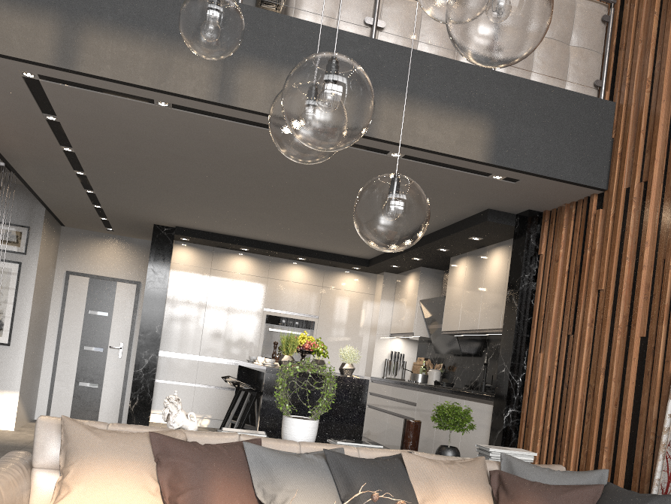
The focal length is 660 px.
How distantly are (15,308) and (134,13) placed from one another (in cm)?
507

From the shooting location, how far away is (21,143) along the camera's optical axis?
211 inches

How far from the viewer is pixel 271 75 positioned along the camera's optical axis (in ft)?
13.3

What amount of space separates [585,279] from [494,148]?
3.67 ft

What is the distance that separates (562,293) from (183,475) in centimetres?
310

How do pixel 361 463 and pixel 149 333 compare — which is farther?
pixel 149 333

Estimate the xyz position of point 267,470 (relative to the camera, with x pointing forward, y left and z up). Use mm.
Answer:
(3028, 327, -1035)

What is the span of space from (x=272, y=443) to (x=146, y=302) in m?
5.00

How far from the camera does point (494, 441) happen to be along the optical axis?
504 centimetres

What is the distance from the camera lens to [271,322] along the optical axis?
859 cm

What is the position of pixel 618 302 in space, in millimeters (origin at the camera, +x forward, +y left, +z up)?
(4121, -1789, -319)

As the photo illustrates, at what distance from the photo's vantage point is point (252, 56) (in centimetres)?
404

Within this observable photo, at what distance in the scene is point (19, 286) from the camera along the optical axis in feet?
25.6

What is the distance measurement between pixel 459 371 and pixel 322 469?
4479mm

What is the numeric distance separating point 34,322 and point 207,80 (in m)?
5.40

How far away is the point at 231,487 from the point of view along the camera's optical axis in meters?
2.90

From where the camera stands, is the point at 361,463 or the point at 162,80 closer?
the point at 361,463

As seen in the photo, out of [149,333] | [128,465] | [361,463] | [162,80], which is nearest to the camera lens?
[128,465]

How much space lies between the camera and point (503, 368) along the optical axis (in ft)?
16.8

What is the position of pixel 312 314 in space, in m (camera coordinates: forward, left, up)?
(8.74, 0.30, -0.83)

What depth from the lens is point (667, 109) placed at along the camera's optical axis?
13.5 feet

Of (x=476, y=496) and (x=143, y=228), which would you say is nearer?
(x=476, y=496)

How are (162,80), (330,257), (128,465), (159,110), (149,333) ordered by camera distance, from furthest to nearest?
(330,257) → (149,333) → (159,110) → (162,80) → (128,465)
